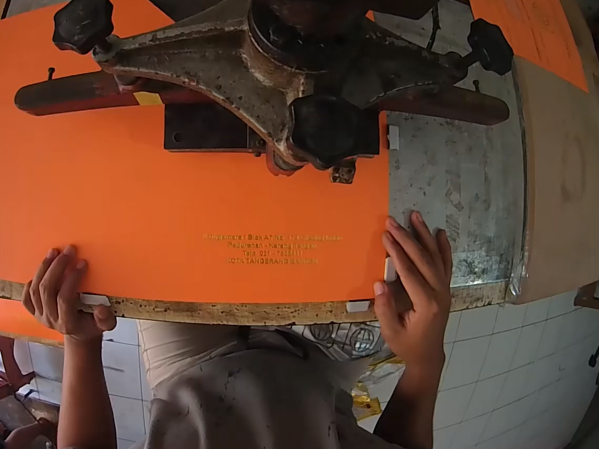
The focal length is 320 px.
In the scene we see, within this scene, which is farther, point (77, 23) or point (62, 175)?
point (62, 175)

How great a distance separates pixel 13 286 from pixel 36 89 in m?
0.244

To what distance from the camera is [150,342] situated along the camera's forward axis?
1.740 ft

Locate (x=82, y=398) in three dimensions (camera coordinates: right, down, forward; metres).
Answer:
(-0.273, 0.244, 0.313)

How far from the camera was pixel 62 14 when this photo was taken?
0.337 ft

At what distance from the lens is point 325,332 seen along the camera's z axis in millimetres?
585

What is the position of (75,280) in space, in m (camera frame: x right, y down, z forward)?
(-0.226, 0.062, 0.270)

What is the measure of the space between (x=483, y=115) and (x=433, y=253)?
15.7 centimetres

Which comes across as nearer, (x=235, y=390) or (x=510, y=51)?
(x=510, y=51)

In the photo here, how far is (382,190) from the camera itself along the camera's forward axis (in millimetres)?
342

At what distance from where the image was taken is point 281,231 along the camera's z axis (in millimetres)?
325

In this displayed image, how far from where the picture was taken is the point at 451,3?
353mm

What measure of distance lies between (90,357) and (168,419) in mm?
137

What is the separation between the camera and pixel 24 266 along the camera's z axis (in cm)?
26.9

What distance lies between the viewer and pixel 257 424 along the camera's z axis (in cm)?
27.1

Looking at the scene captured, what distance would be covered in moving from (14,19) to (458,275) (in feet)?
2.238

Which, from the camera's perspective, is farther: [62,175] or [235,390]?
[235,390]

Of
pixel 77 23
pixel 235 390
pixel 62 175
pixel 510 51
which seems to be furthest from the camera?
pixel 235 390

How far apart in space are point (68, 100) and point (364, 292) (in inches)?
13.65

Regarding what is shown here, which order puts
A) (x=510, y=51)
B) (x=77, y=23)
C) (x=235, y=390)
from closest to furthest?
(x=77, y=23) < (x=510, y=51) < (x=235, y=390)

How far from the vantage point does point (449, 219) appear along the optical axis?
14.37 inches

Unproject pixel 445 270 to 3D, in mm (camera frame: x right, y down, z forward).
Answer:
(172, 54, 345)

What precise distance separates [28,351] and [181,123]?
154.7 centimetres
